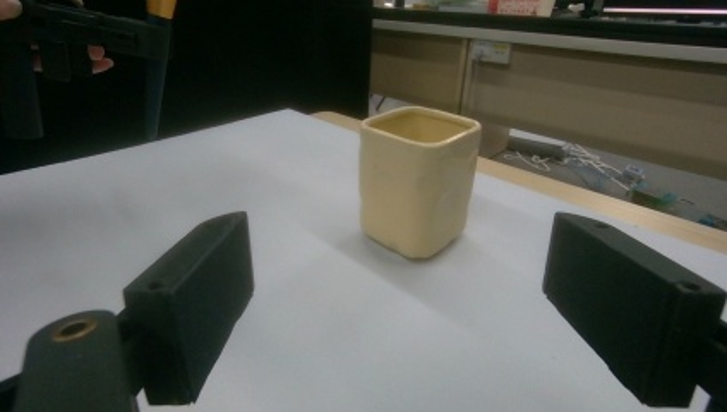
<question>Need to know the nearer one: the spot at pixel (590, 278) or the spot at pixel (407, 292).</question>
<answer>spot at pixel (590, 278)</answer>
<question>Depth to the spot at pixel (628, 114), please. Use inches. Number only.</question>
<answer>50.8</answer>
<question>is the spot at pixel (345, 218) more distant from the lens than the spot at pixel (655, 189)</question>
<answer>nope</answer>
